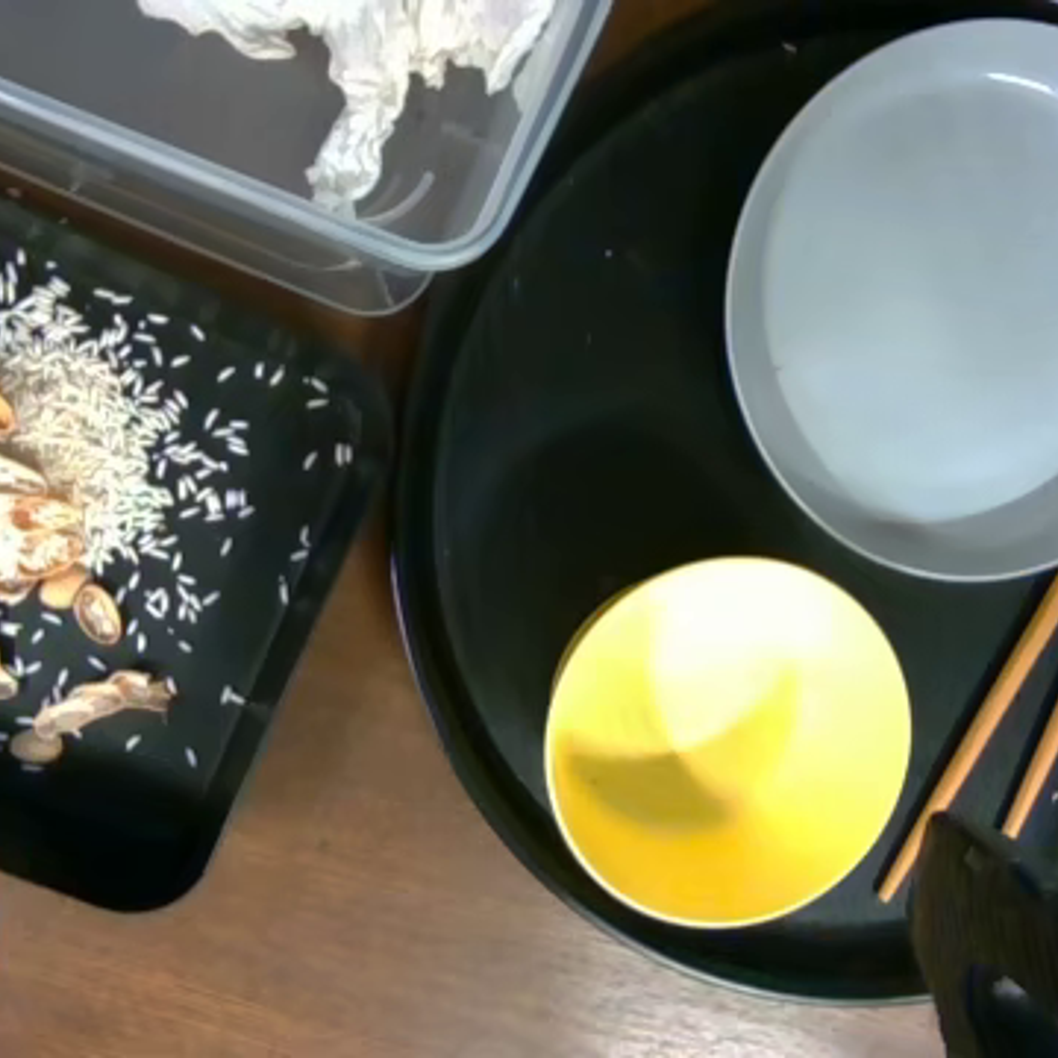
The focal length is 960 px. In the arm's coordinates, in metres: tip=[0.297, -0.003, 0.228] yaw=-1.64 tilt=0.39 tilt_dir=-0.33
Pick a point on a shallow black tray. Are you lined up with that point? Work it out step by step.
Shallow black tray: at (98, 824)
Going straight down, the gripper lands at: (387, 577)
Error right in the picture ≈ -0.098 m
Error up in the picture ≈ -0.086 m
Picture right, in the arm's axes = (cos(yaw), sin(yaw)) = (cos(-1.64), sin(-1.64)) = (-0.069, -0.998)
Picture up, in the arm's axes = (-sin(yaw), cos(yaw)) = (0.998, -0.069)
Move = error right × picture right + error up × picture up = -0.098 × (-0.069, -0.998) + (-0.086) × (0.998, -0.069) = (-0.079, 0.104) m
Target = tip + move = (0.297, -0.003) + (-0.079, 0.104) = (0.218, 0.101) m
Length of the move = √((-0.079)² + 0.104²) = 0.131 m
Lined up (within 0.02 m)? 0.131 ≥ 0.02, so no
